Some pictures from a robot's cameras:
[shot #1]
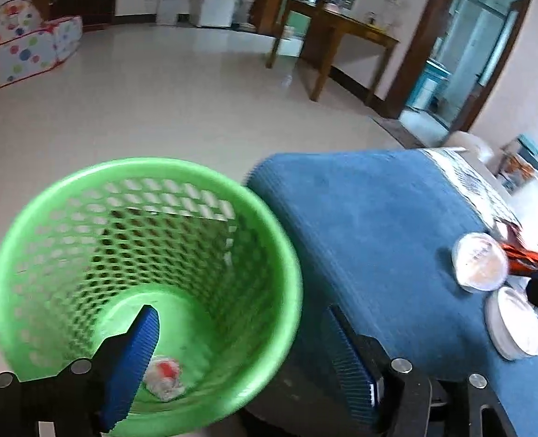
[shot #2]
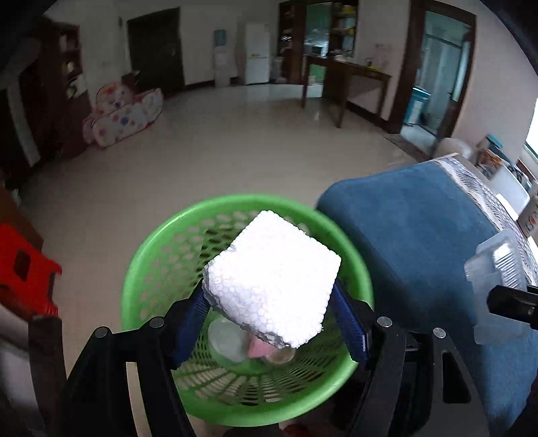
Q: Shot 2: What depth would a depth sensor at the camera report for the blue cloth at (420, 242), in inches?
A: 7.9 in
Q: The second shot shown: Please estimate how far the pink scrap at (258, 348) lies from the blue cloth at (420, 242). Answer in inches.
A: 10.8 in
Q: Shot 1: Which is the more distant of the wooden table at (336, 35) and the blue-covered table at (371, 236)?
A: The wooden table
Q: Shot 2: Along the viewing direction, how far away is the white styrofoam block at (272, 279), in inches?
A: 3.5 in
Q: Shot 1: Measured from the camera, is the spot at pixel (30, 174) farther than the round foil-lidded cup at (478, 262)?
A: Yes
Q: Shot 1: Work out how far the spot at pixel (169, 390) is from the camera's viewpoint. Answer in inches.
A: 11.8 in
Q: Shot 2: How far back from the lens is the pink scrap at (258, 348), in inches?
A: 11.1 in
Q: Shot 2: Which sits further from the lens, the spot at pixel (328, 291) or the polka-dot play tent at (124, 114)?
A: The polka-dot play tent at (124, 114)
